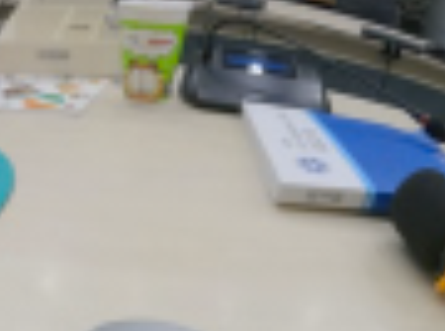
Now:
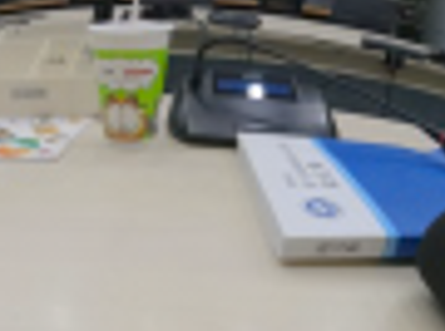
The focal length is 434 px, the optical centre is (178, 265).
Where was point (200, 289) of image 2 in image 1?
[209, 220]
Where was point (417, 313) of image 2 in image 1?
[390, 255]
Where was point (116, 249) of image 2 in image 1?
[138, 186]
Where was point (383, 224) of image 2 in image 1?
[363, 181]
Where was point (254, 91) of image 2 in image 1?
[257, 66]
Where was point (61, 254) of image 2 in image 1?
[91, 187]
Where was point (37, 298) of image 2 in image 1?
[72, 219]
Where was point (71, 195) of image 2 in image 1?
[96, 142]
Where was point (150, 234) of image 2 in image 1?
[167, 177]
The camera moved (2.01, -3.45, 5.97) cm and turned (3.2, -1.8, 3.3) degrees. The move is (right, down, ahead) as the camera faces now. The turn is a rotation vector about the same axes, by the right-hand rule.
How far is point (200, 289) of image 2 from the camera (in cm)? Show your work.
Match in image 1: (209, 220)
Lens distortion: small
With the camera's turn undone = (209, 220) rotated by (-3.2, 1.8, -3.3) degrees = (221, 242)
Disparity in y = 242 − 289 = -47 px
Pixels from centre = 242 − 265 = -23 px
Depth = (focal length × move down − pixels from centre × move ahead) ÷ disparity = (434 × (-3.45) − (-23) × 5.97) ÷ (-47) = (-1497.3 − (-137.31)) ÷ (-47) = -1359.99 ÷ (-47) = 28.9 cm
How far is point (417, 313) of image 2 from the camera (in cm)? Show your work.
Match in image 1: (390, 255)
Lens distortion: too large to triangulate
Estimated depth ≈ 27.7 cm
